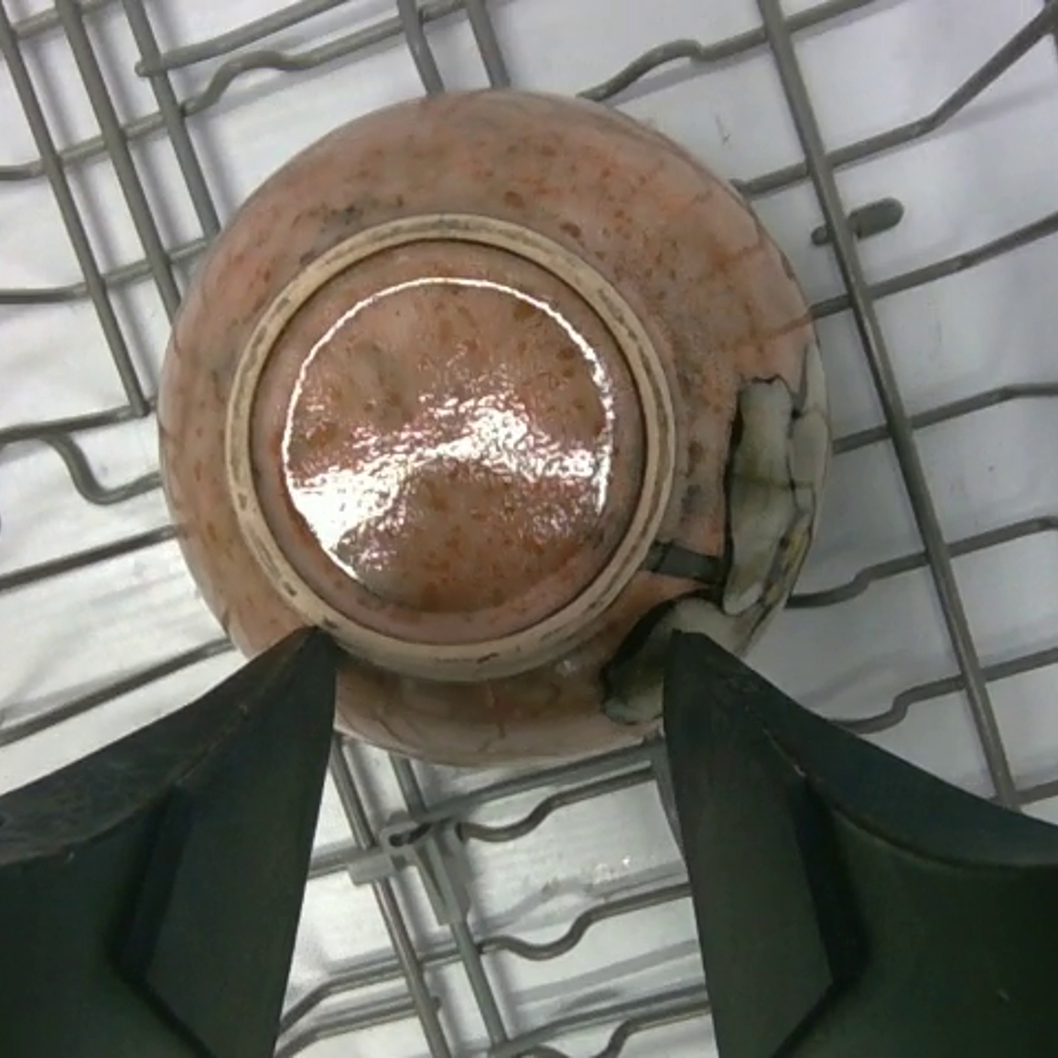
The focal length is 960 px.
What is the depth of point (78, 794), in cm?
8.1
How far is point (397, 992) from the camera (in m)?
0.23
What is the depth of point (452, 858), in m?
0.23
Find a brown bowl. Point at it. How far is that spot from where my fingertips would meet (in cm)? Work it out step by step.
Where the fingertips would meet: pixel (496, 645), depth ≈ 14.9 cm
Brown bowl: pixel (492, 395), depth ≈ 12.7 cm
Ahead = object depth - fingertip depth = 12.7 - 14.9 = -2.2 cm
Right of the fingertips ≈ 0.0 cm
Down from the fingertips ≈ -3.6 cm
Straight-line distance = √(ahead² + right² + down²) = √((-2.2)² + 0.0² + (-3.6)²) = 4.2 cm
